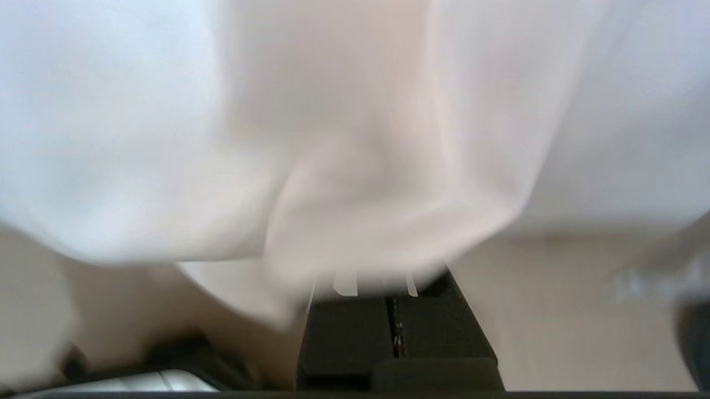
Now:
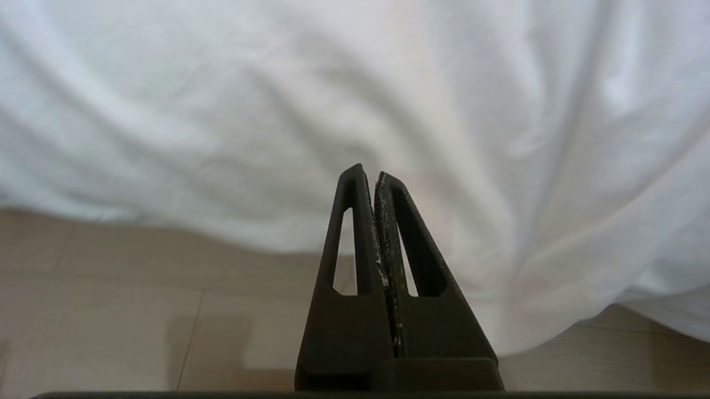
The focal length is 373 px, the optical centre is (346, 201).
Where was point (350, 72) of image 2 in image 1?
out of view
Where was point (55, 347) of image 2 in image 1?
out of view
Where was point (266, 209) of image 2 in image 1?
out of view
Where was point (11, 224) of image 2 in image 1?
out of view
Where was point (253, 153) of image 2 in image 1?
out of view
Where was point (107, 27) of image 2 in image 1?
out of view
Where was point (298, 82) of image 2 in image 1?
out of view
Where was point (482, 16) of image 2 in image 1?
out of view
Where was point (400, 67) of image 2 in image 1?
out of view
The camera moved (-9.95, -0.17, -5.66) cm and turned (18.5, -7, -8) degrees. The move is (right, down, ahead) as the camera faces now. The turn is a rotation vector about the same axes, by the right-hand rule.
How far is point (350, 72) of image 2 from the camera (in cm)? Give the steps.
In image 1: out of view, so can't triangulate
Estimated depth ≈ 16.3 cm
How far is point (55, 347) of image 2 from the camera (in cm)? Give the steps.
In image 1: out of view, so can't triangulate
Estimated depth ≈ 69.6 cm
